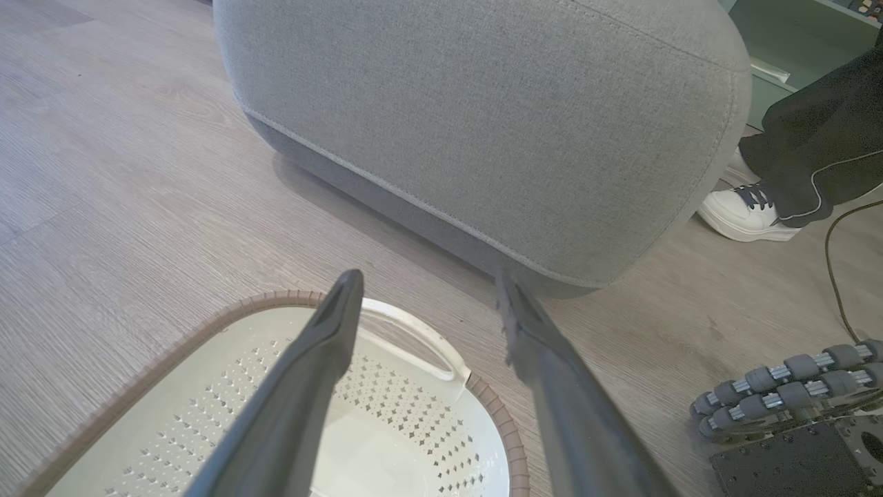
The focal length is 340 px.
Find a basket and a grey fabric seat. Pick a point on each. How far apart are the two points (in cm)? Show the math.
Basket: at (421, 439), depth ≈ 29.9 cm
Grey fabric seat: at (526, 123), depth ≈ 27.5 cm
Gap in the image plane ≈ 28.6 cm
Depth gap = 29.9 - 27.5 = 2.4 cm
Distance = √(gap in the image plane² + depth gap²) = √(28.6² + 2.4²) = 28.7 cm
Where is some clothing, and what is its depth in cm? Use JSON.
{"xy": [814, 157], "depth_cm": 60.5}
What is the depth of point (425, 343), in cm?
22.1
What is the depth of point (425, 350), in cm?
23.8
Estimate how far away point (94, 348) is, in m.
0.326
